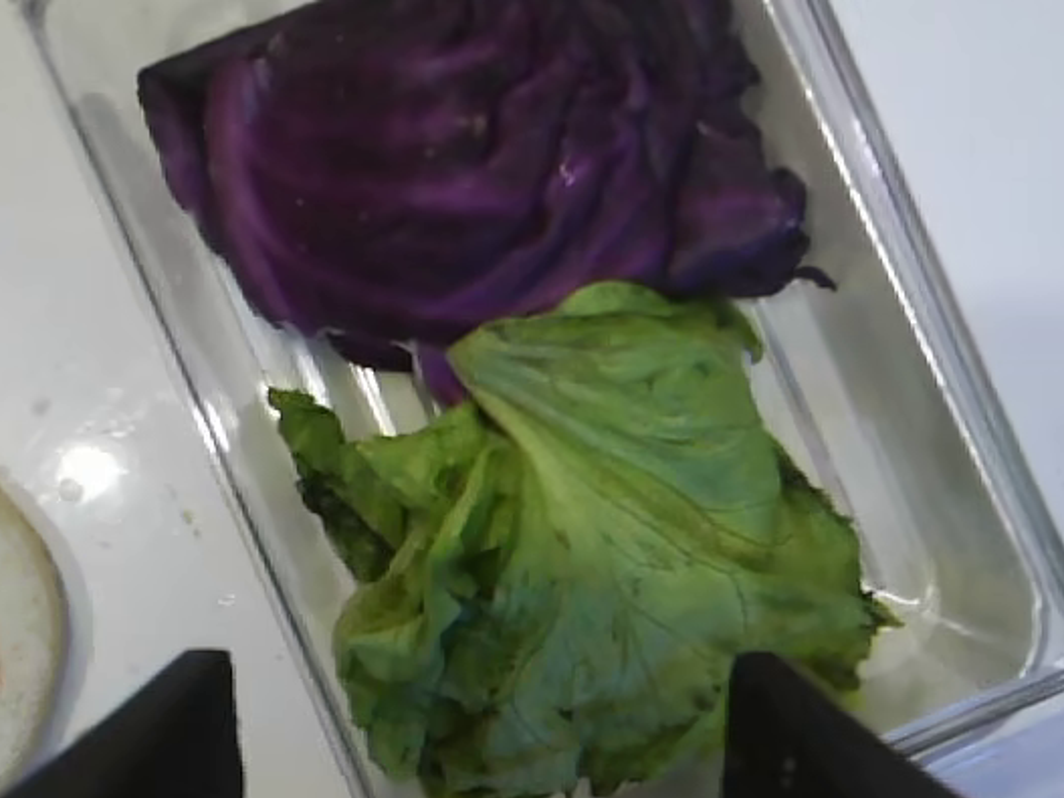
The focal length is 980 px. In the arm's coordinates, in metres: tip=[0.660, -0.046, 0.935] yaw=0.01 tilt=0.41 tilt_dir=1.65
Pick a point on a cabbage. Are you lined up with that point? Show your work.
Cabbage: at (479, 170)
Going straight down, the gripper lands at: (489, 636)
Offset right in the image ~ -0.002 m
Offset up in the image ~ 0.087 m
Image right, in the arm's axes = (cos(yaw), sin(yaw)) = (cos(0.01), sin(0.01)) = (1.000, 0.010)
Image up, in the arm's axes = (-sin(yaw), cos(yaw)) = (-0.010, 1.000)
Move = offset right * image right + offset up * image up = -0.002 * (1.000, 0.010) + 0.087 * (-0.010, 1.000) = (-0.003, 0.087) m
New position = tip + move = (0.660, -0.046) + (-0.003, 0.087) = (0.657, 0.041) m
Length of the move = sqrt((-0.003)**2 + 0.087**2) = 0.087 m
Lined up (within 0.02 m)? 0.087 >= 0.02, so no
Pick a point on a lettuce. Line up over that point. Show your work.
Lettuce: at (590, 568)
Going straight down, the gripper lands at: (489, 636)
Offset right in the image ~ 0.019 m
Offset up in the image ~ 0.013 m
Image right, in the arm's axes = (cos(yaw), sin(yaw)) = (cos(0.01), sin(0.01)) = (1.000, 0.010)
Image up, in the arm's axes = (-sin(yaw), cos(yaw)) = (-0.010, 1.000)
Move = offset right * image right + offset up * image up = 0.019 * (1.000, 0.010) + 0.013 * (-0.010, 1.000) = (0.019, 0.013) m
New position = tip + move = (0.660, -0.046) + (0.019, 0.013) = (0.679, -0.033) m
Length of the move = sqrt(0.019**2 + 0.013**2) = 0.023 m
Lined up already (within 0.02 m)? 0.023 >= 0.02, so no
